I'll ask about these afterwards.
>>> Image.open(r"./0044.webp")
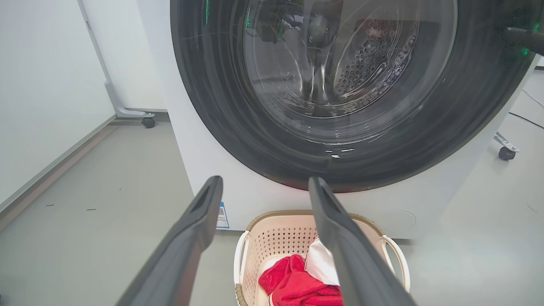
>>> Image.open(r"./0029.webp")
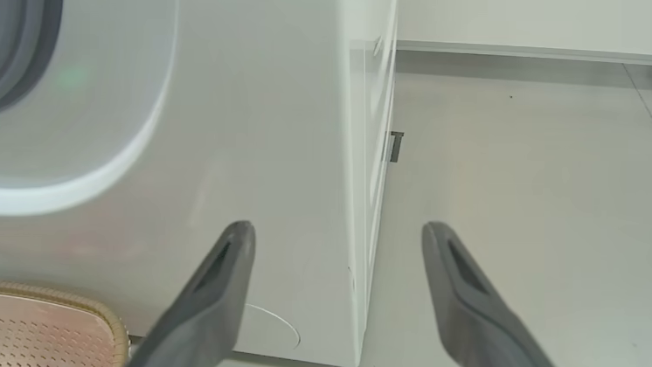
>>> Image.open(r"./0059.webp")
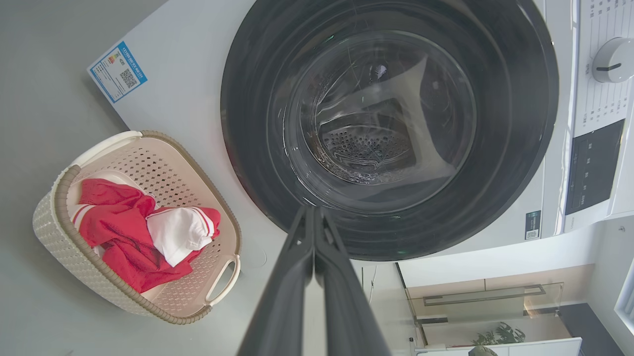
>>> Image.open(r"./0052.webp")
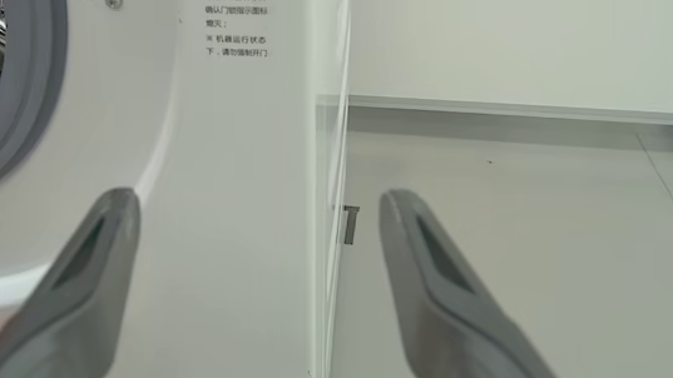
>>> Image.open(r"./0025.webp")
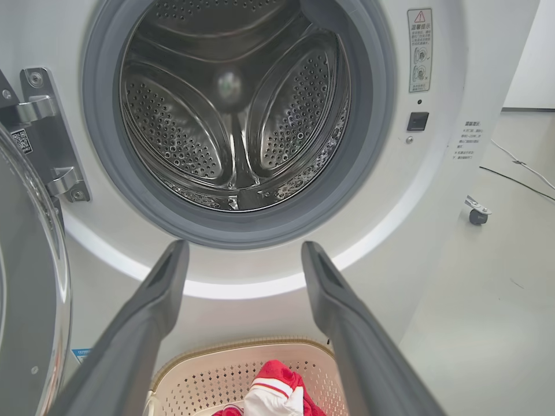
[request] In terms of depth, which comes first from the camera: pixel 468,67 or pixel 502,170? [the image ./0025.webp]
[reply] pixel 468,67
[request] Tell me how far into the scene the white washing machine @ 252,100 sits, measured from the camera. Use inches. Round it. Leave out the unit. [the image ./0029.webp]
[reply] 8
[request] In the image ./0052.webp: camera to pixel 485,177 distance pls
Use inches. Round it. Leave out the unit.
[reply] 37
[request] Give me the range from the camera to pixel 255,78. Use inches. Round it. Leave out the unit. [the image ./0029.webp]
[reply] 8
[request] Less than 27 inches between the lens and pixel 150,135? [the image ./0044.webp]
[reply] no
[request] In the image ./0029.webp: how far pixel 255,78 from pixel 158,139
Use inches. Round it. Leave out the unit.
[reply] 3
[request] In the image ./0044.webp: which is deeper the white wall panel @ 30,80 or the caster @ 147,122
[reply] caster
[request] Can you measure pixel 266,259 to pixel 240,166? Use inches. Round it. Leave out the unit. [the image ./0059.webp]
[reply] 10
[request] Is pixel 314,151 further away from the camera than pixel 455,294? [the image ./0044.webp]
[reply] no
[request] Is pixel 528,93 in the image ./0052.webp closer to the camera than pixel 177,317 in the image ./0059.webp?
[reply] no
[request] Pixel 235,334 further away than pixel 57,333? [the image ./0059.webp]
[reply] yes
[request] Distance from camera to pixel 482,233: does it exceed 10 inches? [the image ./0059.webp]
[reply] yes
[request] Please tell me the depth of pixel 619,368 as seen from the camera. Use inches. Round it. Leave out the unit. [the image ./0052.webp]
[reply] 27
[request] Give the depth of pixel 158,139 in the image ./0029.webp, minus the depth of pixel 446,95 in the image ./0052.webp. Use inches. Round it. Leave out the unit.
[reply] -29
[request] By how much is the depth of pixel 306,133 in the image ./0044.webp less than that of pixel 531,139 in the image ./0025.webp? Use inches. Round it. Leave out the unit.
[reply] 63
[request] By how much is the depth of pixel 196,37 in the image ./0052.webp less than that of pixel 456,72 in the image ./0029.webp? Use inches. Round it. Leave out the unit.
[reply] 24
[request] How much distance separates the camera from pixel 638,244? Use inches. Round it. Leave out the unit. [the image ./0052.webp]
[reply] 33
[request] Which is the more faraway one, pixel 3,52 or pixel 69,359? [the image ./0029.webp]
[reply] pixel 69,359
